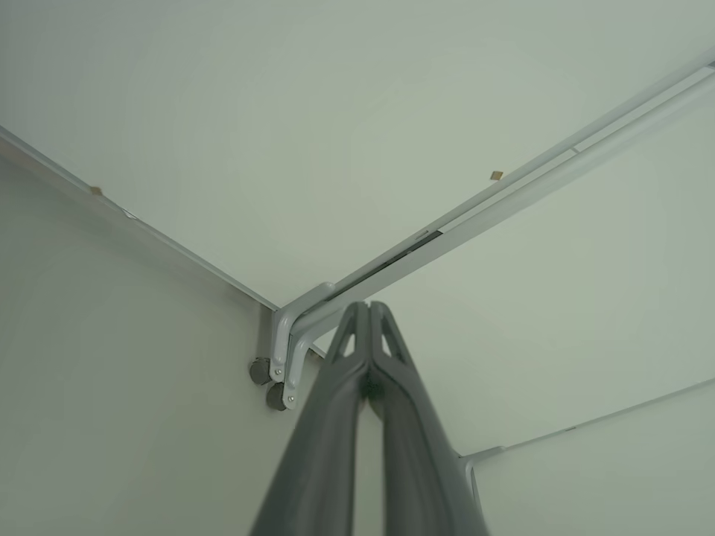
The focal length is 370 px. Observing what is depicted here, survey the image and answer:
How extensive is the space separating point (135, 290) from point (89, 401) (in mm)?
218

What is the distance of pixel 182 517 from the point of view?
1.933ft

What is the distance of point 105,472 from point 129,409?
9.7 centimetres

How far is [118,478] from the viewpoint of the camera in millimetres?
545

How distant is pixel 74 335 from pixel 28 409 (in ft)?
0.423

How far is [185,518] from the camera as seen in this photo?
59.3 centimetres

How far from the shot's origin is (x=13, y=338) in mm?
521

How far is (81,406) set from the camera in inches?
21.72

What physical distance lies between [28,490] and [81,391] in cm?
14.4

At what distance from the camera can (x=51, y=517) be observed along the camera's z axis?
45.8cm

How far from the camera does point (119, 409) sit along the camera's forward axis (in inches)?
23.36

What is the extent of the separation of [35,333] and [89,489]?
0.800ft

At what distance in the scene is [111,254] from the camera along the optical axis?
2.326ft

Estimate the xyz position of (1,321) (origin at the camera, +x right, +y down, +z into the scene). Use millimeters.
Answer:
(-518, 79, 518)

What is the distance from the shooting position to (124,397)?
1.998 ft

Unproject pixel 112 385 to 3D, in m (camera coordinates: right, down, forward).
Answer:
(-0.406, 0.196, 0.602)

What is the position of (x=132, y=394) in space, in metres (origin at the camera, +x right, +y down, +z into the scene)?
(-0.383, 0.217, 0.621)

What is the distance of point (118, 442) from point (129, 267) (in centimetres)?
31.6
